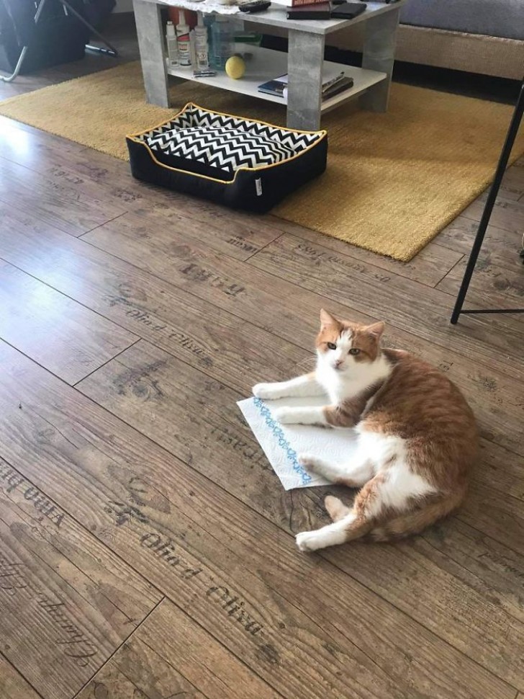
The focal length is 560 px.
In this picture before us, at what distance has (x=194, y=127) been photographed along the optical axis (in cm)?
244

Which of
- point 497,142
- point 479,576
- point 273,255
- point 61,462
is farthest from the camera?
point 497,142

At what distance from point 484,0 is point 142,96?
1.87 meters

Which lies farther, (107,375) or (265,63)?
(265,63)

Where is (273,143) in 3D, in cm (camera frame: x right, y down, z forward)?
(5, -83, 226)

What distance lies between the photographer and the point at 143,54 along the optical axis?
2924mm

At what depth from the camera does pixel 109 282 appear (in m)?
1.88

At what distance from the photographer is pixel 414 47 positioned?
10.2ft

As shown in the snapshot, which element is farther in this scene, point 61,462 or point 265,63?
point 265,63

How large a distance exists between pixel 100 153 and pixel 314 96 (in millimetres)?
1027

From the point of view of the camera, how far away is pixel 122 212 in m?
2.22

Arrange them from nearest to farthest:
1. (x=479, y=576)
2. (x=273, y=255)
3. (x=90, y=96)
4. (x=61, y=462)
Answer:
(x=479, y=576) < (x=61, y=462) < (x=273, y=255) < (x=90, y=96)

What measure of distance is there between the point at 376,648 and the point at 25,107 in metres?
3.15

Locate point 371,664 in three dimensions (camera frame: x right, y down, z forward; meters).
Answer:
(0.19, 0.56, 0.99)

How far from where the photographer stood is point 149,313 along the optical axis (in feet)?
5.75

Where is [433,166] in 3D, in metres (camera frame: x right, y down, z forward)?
(0.76, -0.80, 2.46)

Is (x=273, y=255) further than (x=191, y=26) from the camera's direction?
No

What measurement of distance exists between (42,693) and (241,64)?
8.91ft

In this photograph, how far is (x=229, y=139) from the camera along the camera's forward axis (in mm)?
2238

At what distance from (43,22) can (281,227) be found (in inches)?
102

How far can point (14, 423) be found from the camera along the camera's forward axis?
4.65 ft

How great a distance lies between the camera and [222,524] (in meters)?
1.20

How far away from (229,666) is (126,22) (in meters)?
4.78
